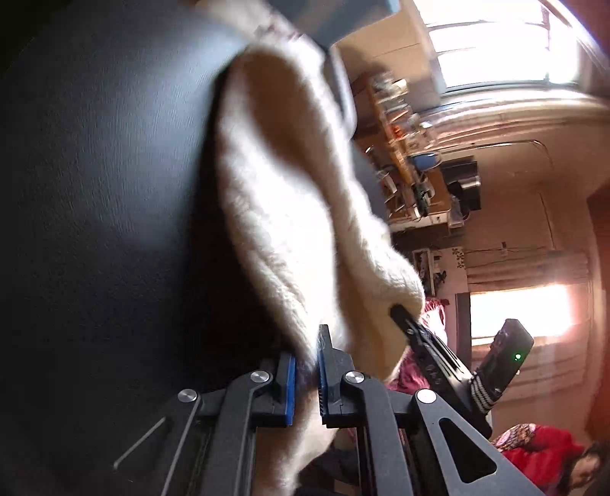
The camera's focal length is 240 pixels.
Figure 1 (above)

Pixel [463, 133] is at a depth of 107.3 centimetres.
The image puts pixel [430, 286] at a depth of 228.7 centimetres.
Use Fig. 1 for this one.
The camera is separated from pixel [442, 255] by 233.1 centimetres.
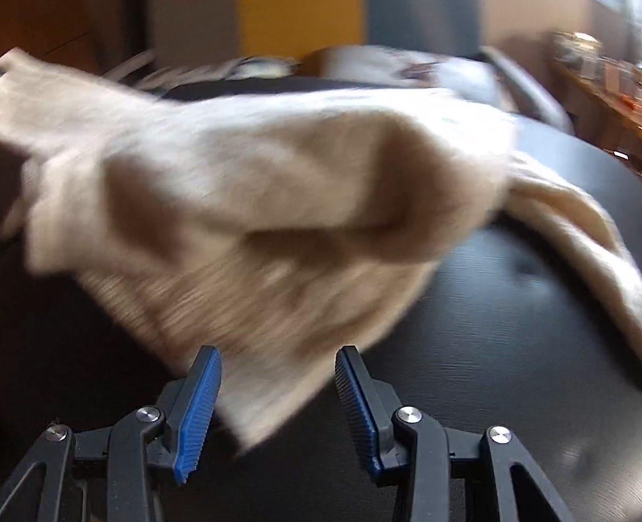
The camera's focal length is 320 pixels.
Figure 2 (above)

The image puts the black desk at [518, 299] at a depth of 19.8 centimetres.
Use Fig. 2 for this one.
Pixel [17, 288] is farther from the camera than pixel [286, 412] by 4.6 centimetres.
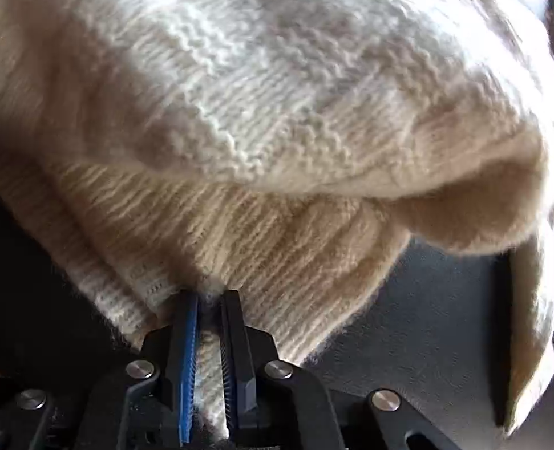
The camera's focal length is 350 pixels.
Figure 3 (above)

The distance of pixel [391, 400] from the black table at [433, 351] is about 12.6 centimetres.
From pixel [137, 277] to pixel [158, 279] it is 0.8 centimetres.
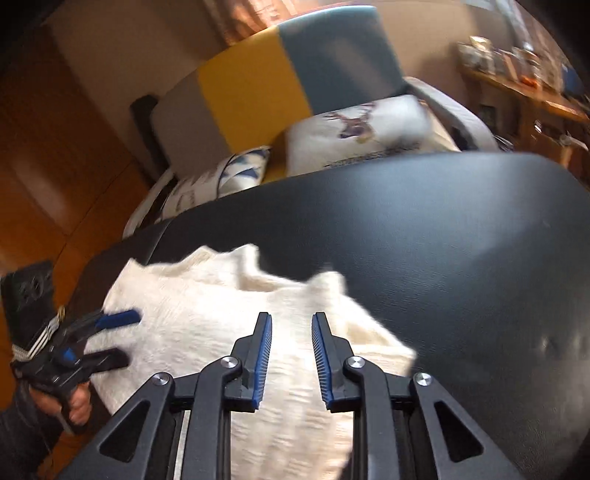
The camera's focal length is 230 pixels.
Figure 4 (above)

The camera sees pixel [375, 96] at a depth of 62.2 centimetres.
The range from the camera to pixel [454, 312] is 16.7 centimetres.
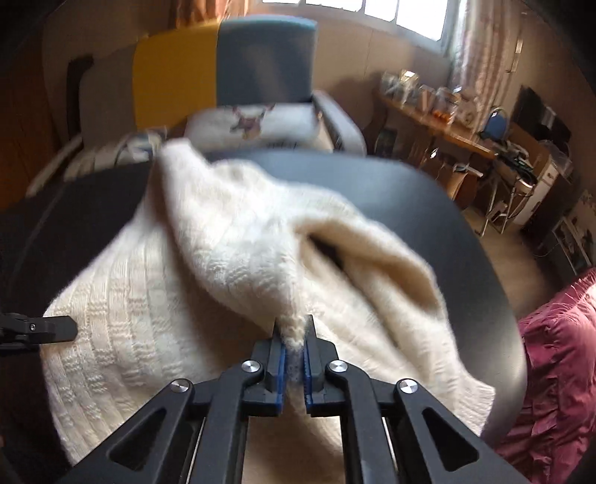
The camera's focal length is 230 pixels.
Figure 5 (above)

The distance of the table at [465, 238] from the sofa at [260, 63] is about 88.7 centimetres.
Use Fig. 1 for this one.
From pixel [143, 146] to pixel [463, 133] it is 166.8 centimetres.
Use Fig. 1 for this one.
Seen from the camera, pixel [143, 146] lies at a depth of 11.8 centimetres.
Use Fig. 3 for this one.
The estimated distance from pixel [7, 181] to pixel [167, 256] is 7.1 centimetres.
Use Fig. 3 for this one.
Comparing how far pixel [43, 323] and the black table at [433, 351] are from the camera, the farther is the black table at [433, 351].
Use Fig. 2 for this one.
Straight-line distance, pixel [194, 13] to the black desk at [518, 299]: 112.9 centimetres.
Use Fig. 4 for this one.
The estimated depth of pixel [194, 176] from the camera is 91.2 centimetres.
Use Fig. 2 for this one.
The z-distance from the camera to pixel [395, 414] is 7.5 centimetres.
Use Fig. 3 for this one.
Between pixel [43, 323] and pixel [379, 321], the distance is 15.1 centimetres.
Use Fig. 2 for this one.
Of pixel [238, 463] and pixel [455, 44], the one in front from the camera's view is pixel [238, 463].
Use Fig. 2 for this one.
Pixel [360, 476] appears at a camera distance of 13.3 centimetres.
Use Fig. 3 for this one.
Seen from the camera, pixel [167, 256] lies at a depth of 11.3 centimetres.
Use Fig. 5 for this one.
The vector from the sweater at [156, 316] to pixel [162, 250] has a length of 6.1 centimetres.
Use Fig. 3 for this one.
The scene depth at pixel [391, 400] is 7.3 centimetres.
